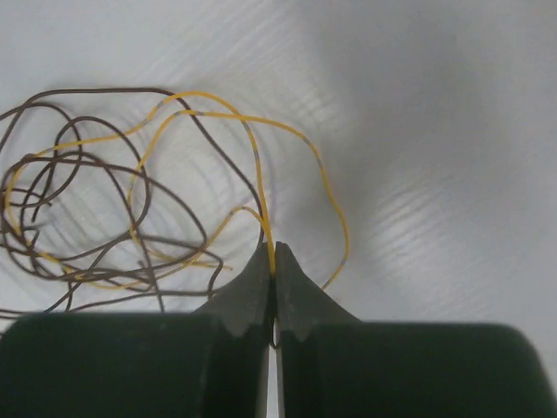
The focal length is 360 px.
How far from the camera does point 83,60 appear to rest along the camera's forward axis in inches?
6.46

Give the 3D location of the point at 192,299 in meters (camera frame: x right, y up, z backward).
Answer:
(-0.045, -0.047, -0.188)

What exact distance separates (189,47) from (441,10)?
99mm

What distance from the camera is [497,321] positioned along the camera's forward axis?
0.160 m

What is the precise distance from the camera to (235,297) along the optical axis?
0.092 metres

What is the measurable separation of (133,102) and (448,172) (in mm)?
141

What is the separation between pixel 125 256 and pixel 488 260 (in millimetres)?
174

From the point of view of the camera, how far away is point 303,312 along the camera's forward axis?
0.268 feet

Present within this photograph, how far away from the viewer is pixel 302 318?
7.7 centimetres

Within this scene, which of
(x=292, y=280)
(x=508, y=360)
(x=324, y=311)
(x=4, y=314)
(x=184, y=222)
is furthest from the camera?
(x=4, y=314)

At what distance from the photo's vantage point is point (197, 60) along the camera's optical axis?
0.507ft

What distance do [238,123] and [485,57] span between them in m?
0.099

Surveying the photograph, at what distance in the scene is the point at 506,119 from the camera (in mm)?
139

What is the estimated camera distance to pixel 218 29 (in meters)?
0.150

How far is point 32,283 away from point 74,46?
0.443ft

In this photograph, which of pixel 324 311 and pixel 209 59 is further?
pixel 209 59

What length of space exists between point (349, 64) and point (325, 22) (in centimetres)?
1.8

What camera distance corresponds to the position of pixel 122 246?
187 millimetres

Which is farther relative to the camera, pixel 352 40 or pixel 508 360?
pixel 352 40

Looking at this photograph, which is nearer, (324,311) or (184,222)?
(324,311)

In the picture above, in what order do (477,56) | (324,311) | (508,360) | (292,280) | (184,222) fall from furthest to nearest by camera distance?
1. (184,222)
2. (477,56)
3. (292,280)
4. (324,311)
5. (508,360)

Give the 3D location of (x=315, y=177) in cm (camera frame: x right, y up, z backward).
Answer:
(1.6, 1.4, -15.8)

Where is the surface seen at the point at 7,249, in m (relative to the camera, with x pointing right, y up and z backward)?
(-0.152, -0.023, -0.200)
